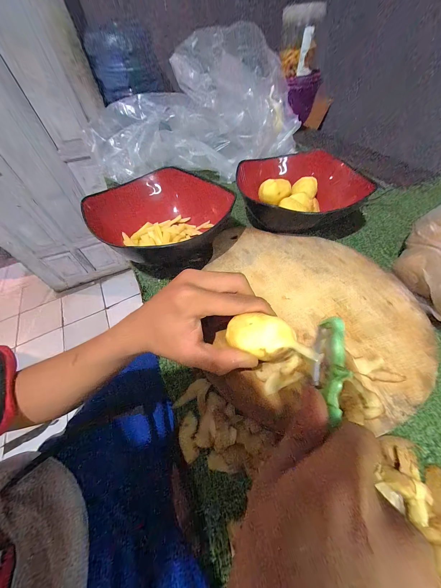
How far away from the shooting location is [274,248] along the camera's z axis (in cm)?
27.0

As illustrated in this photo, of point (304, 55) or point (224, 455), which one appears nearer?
point (224, 455)

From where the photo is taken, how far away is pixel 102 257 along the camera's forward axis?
152.0 cm

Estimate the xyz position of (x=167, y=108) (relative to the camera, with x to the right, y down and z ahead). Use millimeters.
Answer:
(-108, -375, 407)

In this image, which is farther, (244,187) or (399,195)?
(399,195)

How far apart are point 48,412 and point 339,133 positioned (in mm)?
937

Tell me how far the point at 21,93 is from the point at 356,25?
1310 mm

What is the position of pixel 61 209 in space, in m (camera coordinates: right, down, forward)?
(-0.986, -0.524, 1.255)

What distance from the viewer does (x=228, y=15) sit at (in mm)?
355

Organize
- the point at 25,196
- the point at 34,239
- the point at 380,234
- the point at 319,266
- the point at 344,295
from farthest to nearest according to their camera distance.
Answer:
the point at 34,239
the point at 25,196
the point at 380,234
the point at 319,266
the point at 344,295

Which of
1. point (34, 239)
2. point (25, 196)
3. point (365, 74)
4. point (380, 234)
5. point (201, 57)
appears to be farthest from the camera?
point (34, 239)

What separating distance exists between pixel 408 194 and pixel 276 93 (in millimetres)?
329

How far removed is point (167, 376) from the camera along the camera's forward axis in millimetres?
197

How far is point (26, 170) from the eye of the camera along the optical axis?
3.570 ft

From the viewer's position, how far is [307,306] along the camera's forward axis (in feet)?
0.700

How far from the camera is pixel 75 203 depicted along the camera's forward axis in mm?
1260

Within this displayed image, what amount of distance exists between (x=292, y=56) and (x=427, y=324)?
618mm

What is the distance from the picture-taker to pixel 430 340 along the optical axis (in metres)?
0.183

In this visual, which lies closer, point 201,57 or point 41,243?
point 201,57

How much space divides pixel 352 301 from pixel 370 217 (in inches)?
7.86

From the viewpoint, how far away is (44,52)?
895 millimetres

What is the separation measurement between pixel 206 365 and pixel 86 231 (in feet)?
5.081

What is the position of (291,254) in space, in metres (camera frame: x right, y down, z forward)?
(0.092, -0.051, 0.262)
